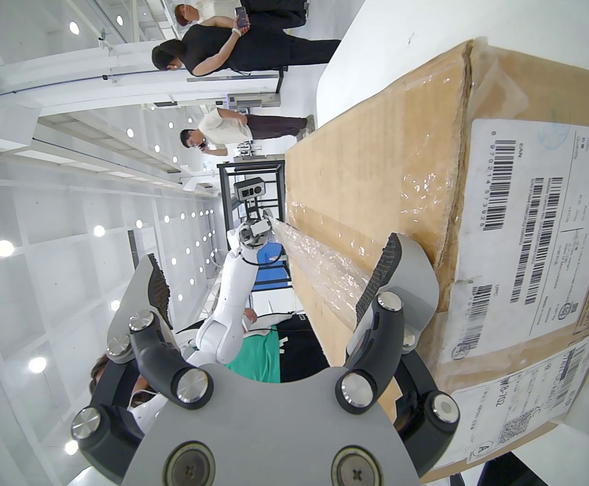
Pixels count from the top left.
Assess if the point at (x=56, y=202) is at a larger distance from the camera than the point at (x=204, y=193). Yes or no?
no
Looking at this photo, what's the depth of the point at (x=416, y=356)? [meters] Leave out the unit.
0.08
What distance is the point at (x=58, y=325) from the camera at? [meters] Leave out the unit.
3.02
